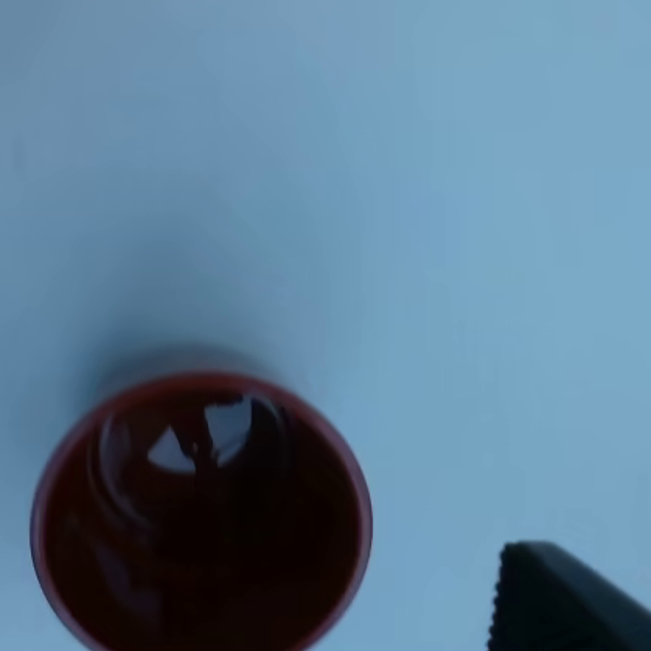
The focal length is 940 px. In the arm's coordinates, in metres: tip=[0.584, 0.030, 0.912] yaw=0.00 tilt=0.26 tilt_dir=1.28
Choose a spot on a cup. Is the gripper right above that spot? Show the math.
Cup: at (201, 522)
Spot straight below the gripper: (169, 356)
Offset right in the picture ≈ 0.009 m
Offset up in the picture ≈ -0.052 m
Picture right, in the arm's axes = (cos(yaw), sin(yaw)) = (cos(0.00), sin(0.00)) = (1.000, 0.000)
Picture up, in the arm's axes = (-sin(yaw), cos(yaw)) = (0.000, 1.000)
Move = offset right * picture right + offset up * picture up = 0.009 * (1.000, 0.000) + (-0.052) * (0.000, 1.000) = (0.009, -0.052) m
New position = tip + move = (0.584, 0.030) + (0.009, -0.052) = (0.593, -0.022) m
Length of the move = sqrt(0.009^2 + (-0.052)^2) = 0.053 m
Lined up (within 0.02 m)? 0.053 >= 0.02, so no
